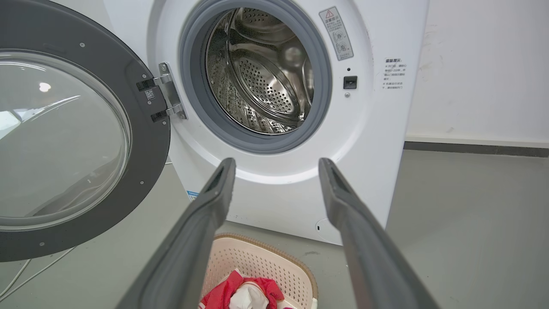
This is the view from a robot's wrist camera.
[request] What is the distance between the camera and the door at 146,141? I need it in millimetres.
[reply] 484mm.
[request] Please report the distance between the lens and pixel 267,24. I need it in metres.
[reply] 0.686m.
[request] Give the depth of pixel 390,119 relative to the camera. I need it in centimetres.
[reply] 36.7cm.
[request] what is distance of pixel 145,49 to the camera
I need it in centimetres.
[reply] 46.6cm.
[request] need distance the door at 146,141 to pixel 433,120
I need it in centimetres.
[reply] 104.2cm.
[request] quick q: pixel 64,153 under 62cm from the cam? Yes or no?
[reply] Yes.
